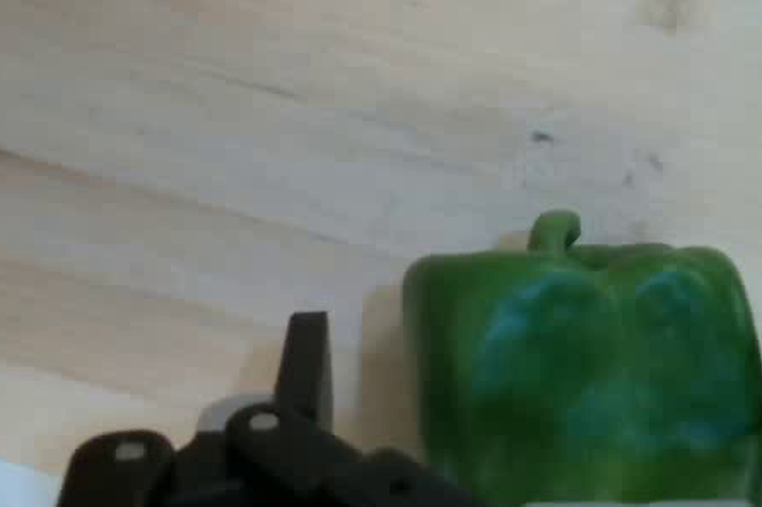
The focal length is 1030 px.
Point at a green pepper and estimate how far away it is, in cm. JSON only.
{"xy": [588, 371], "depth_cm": 18.5}
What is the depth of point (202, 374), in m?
0.241
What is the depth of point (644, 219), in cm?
24.7
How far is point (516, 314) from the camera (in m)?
0.186
